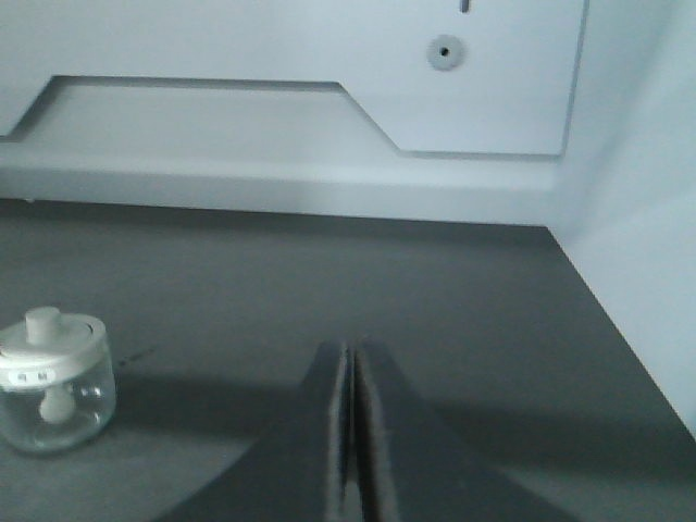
[request] I need to know whether the lid is less than 20 cm from the hand's fingertips. (Y/N)
[reply] N.
[request] How far ahead of your fingertips is the jar, counting only the way the gripper faces?
[reply] 21.7 cm.
[request] Should the end effector go left or right so it's aligned with the jar?
[reply] Left.
